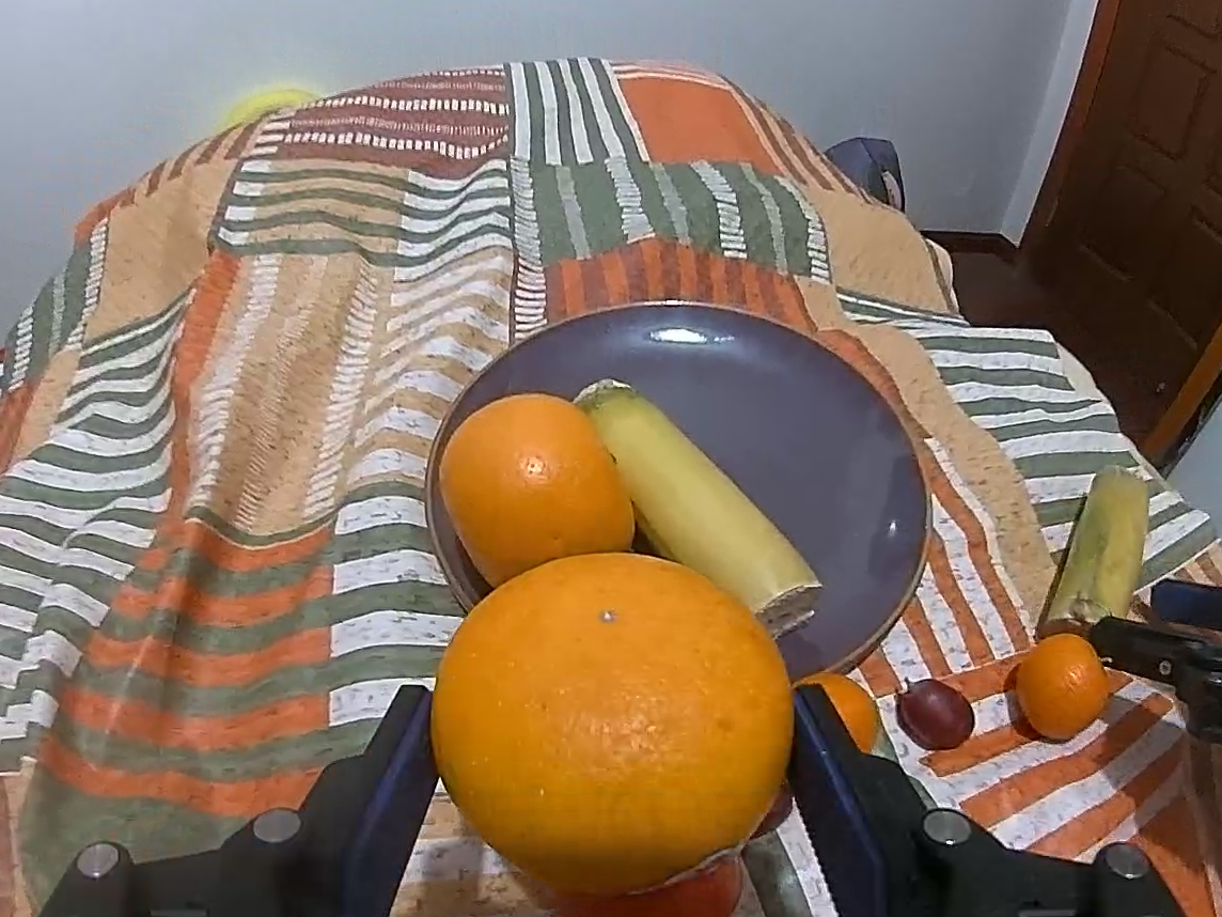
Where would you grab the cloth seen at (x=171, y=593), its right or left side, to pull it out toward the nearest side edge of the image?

Left

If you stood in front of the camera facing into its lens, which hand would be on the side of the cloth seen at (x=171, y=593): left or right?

Right

